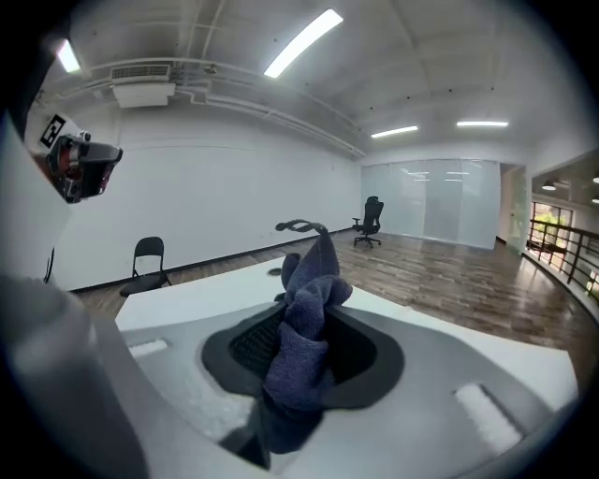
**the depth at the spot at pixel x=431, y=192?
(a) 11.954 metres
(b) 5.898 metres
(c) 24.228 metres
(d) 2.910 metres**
d

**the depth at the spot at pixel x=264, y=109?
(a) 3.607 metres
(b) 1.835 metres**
b

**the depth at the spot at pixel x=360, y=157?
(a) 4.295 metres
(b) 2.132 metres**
a

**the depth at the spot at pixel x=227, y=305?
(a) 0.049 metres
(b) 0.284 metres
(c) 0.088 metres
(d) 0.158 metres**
b

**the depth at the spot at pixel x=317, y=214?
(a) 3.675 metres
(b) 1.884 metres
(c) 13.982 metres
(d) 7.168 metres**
a

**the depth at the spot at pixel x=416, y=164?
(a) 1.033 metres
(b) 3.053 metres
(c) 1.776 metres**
b

